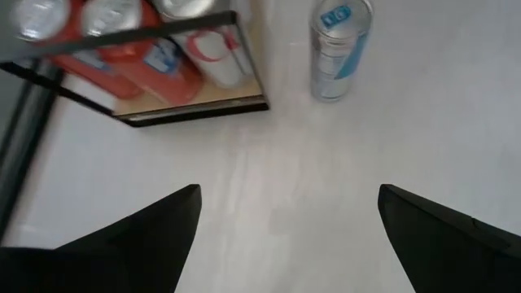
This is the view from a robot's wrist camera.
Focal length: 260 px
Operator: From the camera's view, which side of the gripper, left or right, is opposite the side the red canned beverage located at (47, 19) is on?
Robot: Right
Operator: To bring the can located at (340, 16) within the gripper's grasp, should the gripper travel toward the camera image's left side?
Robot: No
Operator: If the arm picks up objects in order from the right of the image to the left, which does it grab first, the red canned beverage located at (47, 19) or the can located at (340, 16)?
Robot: The can
